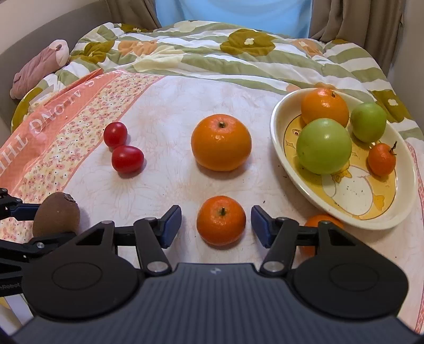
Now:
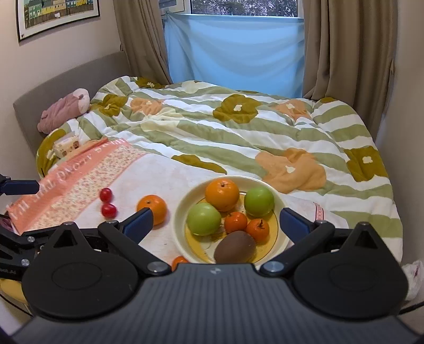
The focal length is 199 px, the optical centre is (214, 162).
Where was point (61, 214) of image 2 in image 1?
[40, 186]
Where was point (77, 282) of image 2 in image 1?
on the gripper
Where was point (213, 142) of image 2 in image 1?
[231, 75]
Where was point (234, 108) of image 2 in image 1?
[245, 42]
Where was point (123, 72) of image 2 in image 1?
[104, 20]
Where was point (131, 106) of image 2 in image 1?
[119, 49]
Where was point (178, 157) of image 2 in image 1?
hidden
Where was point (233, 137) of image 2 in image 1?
[252, 70]
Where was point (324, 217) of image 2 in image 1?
[412, 147]
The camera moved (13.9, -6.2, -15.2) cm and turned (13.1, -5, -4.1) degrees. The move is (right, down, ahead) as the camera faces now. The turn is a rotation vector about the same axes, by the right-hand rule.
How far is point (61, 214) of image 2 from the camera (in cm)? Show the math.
Match in image 1: (40, 186)
Lens distortion: too large to triangulate
Estimated depth ~ 35.0 cm
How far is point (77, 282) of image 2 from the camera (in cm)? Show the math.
Match in image 1: it moves with the camera, so can't triangulate
Estimated depth ~ 3.8 cm
